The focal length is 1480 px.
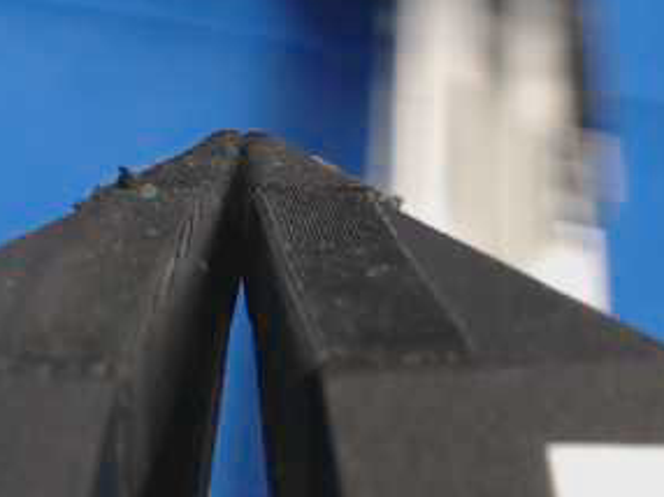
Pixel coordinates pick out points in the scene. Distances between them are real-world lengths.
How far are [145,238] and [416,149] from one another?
146mm

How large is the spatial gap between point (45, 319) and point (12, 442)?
16 mm

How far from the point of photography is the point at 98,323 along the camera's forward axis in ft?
0.278

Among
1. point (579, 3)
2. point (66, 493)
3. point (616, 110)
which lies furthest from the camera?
point (616, 110)

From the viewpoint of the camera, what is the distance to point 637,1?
12.24 inches

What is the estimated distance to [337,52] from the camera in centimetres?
28.7

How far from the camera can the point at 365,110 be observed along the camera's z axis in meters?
0.280

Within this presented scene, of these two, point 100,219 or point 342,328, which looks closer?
point 342,328

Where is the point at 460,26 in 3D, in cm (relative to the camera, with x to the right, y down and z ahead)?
(2.3, -4.0, 26.5)

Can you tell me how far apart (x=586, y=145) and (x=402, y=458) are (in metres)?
0.167

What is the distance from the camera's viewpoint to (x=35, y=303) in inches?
3.45

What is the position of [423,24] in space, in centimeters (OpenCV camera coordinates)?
(1.6, -4.0, 26.1)

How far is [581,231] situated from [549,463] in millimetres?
168

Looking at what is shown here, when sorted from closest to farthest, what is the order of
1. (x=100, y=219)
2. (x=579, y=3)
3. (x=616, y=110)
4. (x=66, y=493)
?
(x=66, y=493) → (x=100, y=219) → (x=579, y=3) → (x=616, y=110)

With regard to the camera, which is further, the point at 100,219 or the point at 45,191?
the point at 45,191

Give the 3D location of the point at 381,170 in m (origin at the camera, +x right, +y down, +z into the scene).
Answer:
(0.009, -0.014, 0.268)

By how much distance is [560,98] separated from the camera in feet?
0.787

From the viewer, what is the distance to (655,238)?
0.278 m

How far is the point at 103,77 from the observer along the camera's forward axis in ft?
0.895

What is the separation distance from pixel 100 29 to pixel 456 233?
85 millimetres

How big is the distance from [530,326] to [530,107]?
6.72 inches

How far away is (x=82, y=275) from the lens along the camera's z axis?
9.4cm
